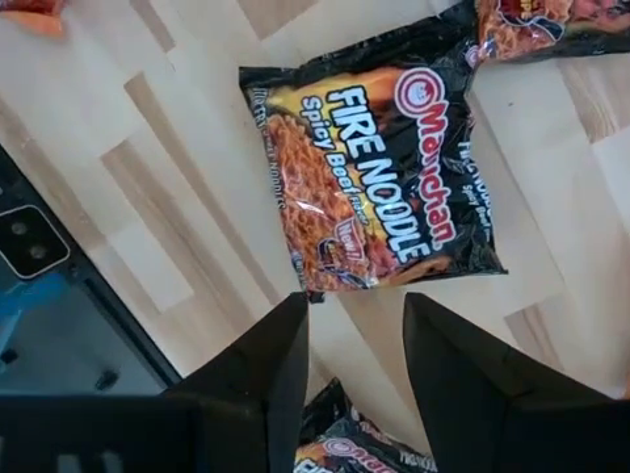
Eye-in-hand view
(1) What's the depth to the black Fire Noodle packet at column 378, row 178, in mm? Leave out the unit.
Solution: 223
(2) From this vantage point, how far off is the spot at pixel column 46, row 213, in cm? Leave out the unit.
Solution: 28.5
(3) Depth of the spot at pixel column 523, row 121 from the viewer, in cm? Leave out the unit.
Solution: 24.2
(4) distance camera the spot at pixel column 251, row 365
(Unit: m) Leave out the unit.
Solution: 0.067
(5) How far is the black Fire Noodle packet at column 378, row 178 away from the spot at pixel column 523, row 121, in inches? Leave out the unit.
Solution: 3.7
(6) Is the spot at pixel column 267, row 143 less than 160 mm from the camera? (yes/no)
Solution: No
